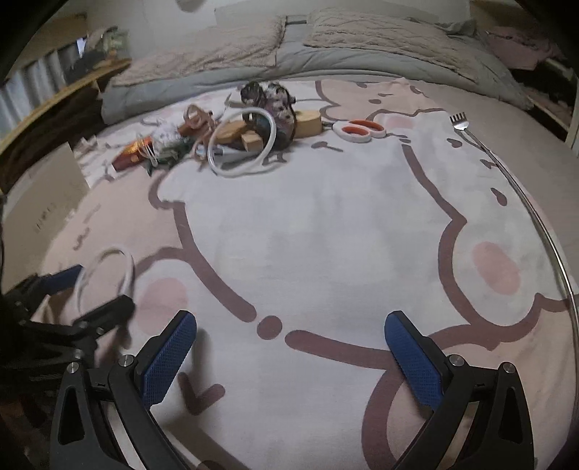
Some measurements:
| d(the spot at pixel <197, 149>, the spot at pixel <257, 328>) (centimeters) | 25 |
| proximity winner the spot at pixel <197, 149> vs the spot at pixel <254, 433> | spot at pixel <254, 433> |
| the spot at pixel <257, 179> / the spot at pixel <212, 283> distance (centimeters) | 11 |
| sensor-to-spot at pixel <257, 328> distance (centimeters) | 11 |
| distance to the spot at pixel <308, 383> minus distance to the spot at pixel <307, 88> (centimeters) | -26 |
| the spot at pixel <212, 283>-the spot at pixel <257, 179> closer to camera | spot at pixel <212, 283> |
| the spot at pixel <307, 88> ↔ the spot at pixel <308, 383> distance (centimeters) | 46 |
